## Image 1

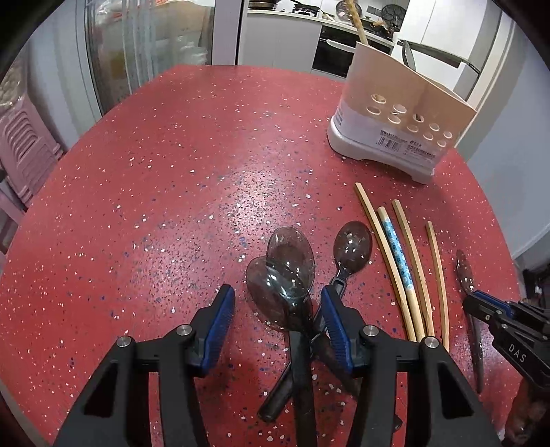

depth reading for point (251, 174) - 0.245 m.
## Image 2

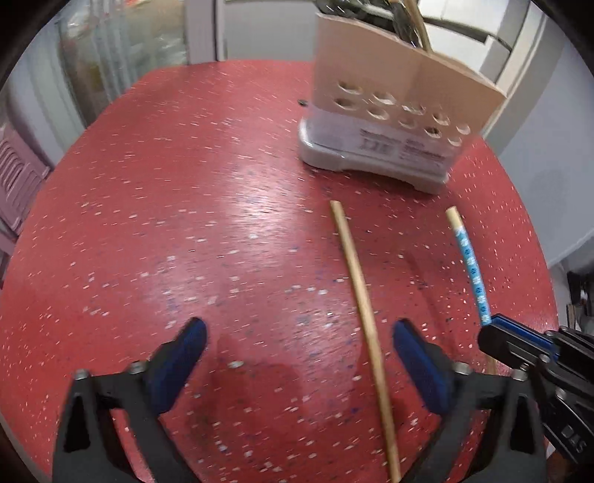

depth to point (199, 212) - 0.159 m.
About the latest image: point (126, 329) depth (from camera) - 0.114 m.
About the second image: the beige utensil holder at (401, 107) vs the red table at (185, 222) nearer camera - The beige utensil holder.
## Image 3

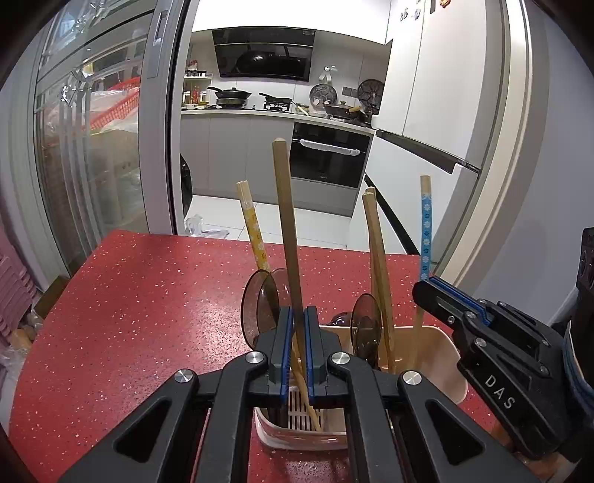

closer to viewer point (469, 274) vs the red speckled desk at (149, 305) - The red speckled desk at (149, 305).
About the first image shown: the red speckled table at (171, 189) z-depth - 0.218 m.
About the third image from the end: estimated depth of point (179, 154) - 0.250 m.
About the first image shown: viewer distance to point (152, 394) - 0.114 m.
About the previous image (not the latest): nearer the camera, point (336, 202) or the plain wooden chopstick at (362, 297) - The plain wooden chopstick at (362, 297).
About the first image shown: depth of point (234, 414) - 0.120 m.
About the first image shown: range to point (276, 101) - 0.362 m.
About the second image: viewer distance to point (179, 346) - 0.081 m.
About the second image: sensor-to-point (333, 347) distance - 0.126 m.
